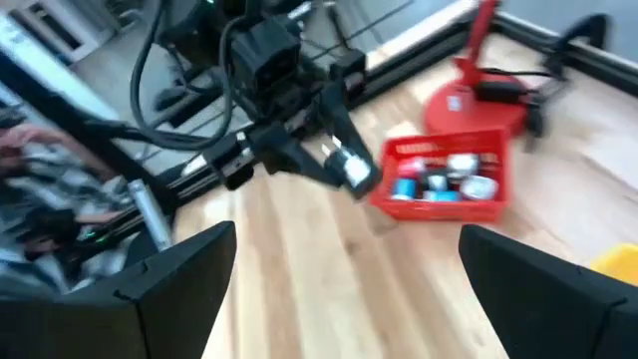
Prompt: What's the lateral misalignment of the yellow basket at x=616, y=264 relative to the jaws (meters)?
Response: right by 0.223

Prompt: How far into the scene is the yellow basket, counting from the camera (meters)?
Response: 0.252

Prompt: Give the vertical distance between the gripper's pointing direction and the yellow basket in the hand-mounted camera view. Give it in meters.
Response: down by 0.094

